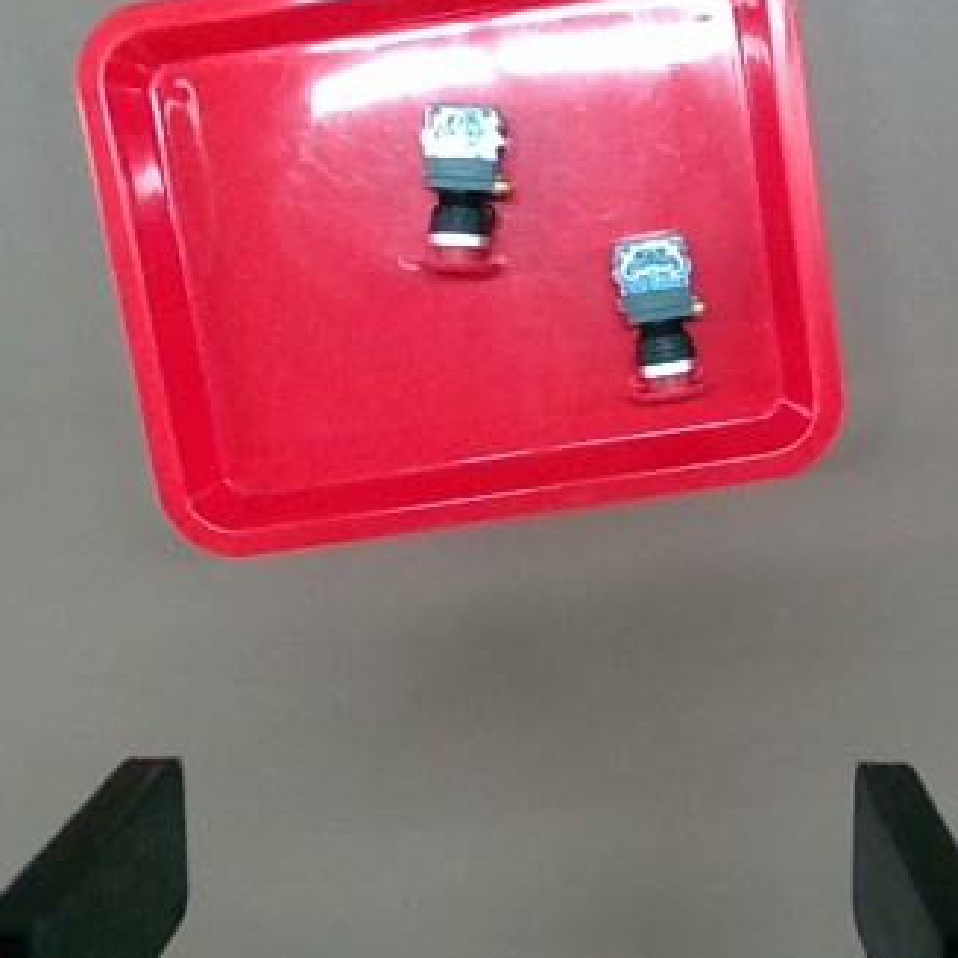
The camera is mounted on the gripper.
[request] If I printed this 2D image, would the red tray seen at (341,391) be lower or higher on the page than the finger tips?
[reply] higher
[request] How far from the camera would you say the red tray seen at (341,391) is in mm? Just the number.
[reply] 568
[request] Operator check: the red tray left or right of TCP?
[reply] left
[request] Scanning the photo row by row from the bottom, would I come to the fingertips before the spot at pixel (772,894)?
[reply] no
